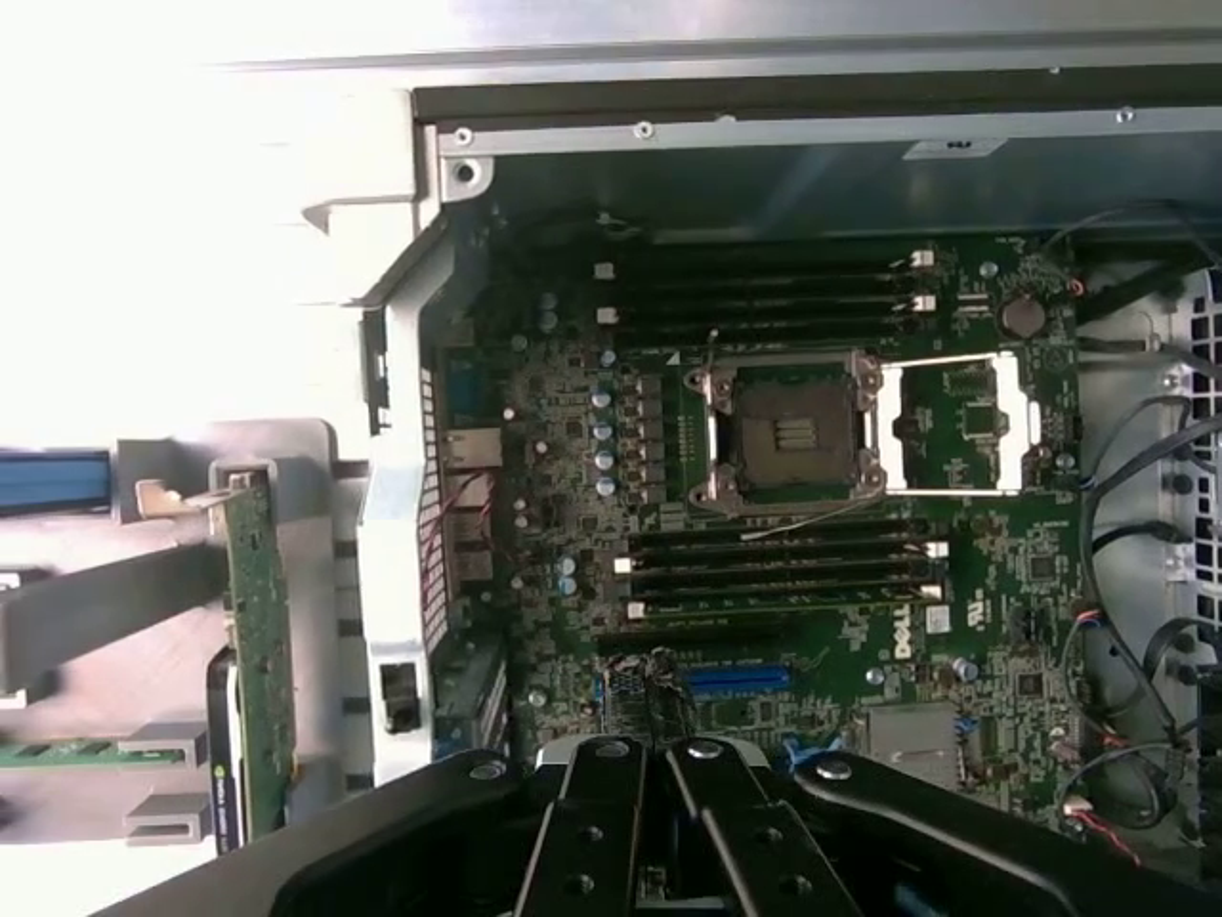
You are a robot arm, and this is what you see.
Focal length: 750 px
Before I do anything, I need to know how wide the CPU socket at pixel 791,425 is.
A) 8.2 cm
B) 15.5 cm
A

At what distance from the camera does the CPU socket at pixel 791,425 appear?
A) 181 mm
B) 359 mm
B

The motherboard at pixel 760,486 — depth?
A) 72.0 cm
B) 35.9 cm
B

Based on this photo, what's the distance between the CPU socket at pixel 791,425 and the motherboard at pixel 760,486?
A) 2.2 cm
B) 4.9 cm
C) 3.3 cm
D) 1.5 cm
C

